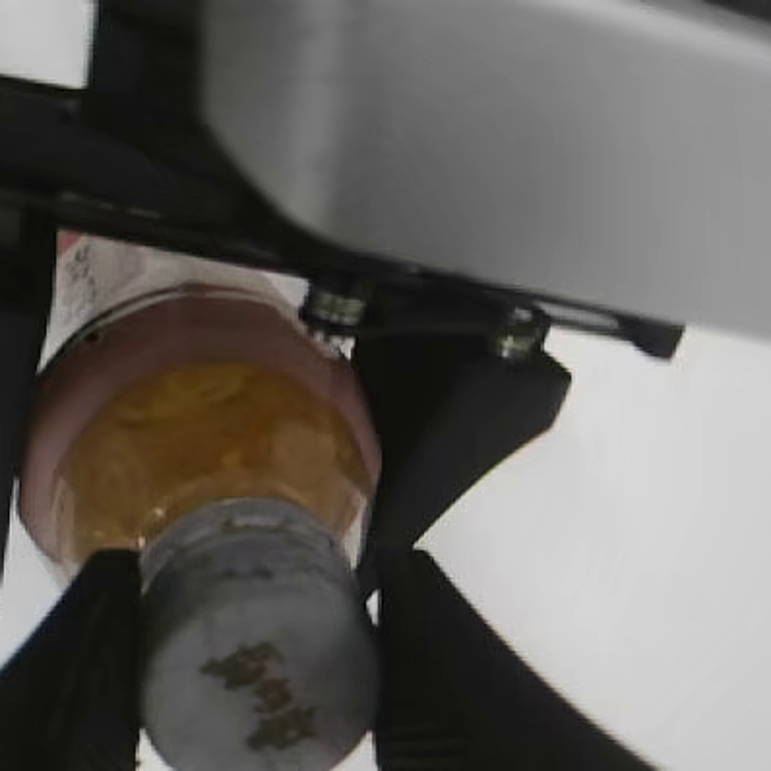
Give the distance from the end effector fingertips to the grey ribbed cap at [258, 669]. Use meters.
0.023 meters
